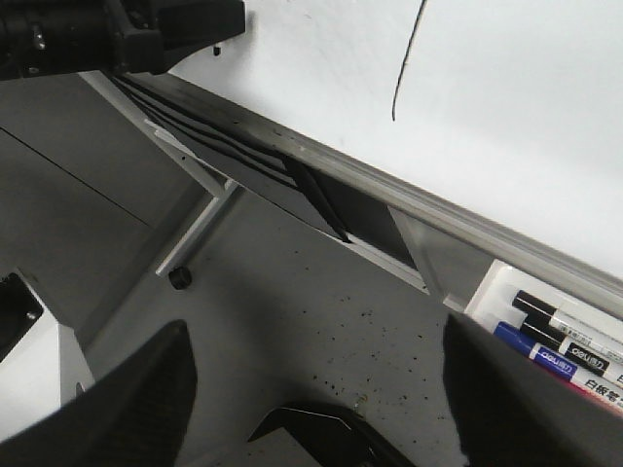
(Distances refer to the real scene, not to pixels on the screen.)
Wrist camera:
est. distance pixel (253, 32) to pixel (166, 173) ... 39 in
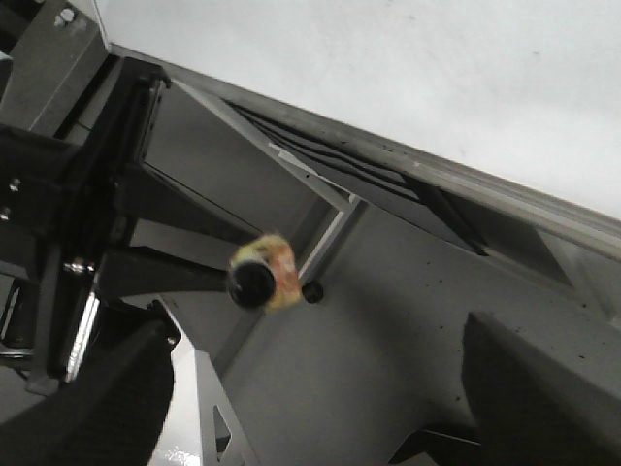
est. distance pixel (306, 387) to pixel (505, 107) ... 47 in
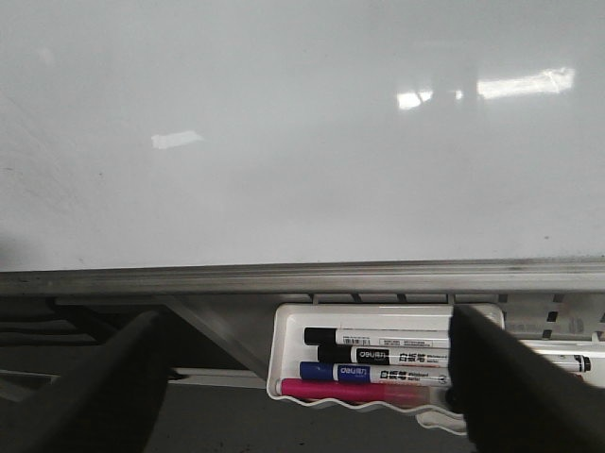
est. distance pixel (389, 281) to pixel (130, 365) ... 8 in
